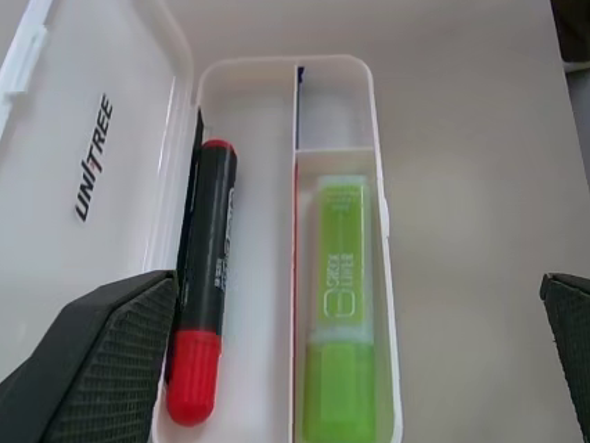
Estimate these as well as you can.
Does the spot at (542, 49) appear closer to the camera than the lime highlighter in this picture?

Nope.

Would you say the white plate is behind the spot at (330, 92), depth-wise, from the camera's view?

Not visible.

